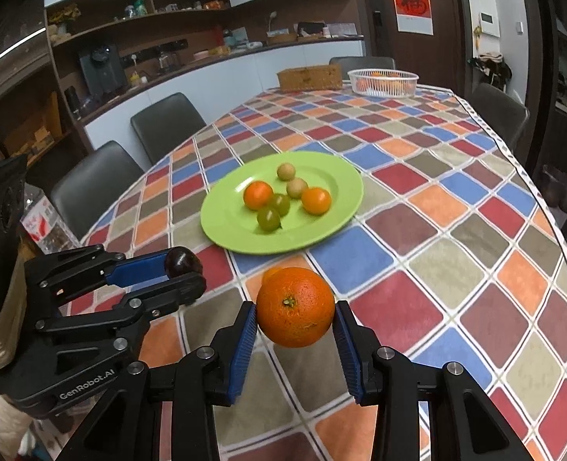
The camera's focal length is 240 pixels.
[request] what's the real distance the spot at (x=312, y=282) to the spot at (x=258, y=238)
[reply] about 15.7 cm
[request] what's the real distance the spot at (x=493, y=155) to the spot at (x=234, y=291)
[reply] about 52.9 cm
[request] what's the real distance the spot at (x=187, y=96) to the spot at (x=422, y=278)
[reply] about 144.4 cm
